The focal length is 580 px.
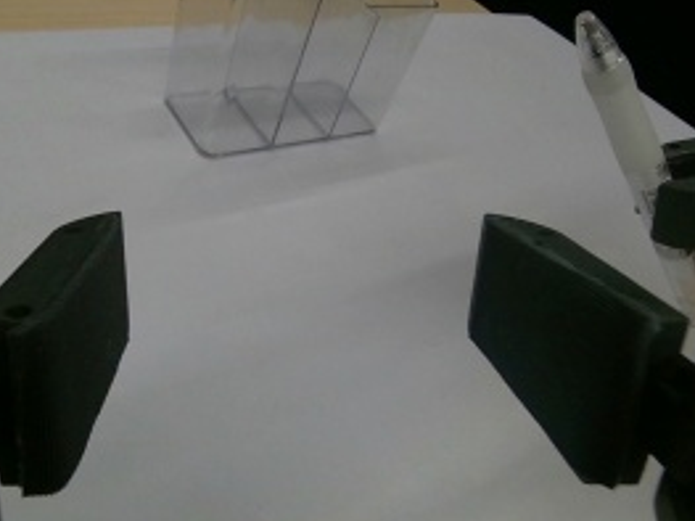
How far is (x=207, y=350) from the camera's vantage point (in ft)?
0.741

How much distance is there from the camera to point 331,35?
11.19 inches

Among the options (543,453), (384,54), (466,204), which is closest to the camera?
(543,453)

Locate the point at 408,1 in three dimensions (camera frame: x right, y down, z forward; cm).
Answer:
(3.3, -14.5, 32.6)

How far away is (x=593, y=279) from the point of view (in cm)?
8.3

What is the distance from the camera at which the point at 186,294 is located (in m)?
0.240

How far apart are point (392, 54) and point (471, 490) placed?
0.735 feet

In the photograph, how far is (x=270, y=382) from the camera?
0.227 m

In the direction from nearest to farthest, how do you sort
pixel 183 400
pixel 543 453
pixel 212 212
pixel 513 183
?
pixel 183 400 → pixel 543 453 → pixel 212 212 → pixel 513 183

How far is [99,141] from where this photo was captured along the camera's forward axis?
28.2 cm

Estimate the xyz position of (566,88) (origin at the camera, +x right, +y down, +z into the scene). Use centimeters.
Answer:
(19.2, -15.3, 53.8)

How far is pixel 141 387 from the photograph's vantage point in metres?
0.205

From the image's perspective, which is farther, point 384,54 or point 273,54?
point 384,54

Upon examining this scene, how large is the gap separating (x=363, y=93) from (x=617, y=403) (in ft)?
0.926

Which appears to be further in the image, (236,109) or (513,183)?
(513,183)

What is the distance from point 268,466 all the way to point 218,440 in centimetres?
2.0

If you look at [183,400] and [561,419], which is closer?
[561,419]

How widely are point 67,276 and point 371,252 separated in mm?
230

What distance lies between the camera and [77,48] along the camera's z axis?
1.079 feet

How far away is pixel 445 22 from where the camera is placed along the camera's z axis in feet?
1.814

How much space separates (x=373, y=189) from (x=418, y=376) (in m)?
0.123

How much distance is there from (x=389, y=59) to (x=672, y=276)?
184 millimetres

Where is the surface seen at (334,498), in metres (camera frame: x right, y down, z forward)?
(-0.005, 0.084, 0.206)
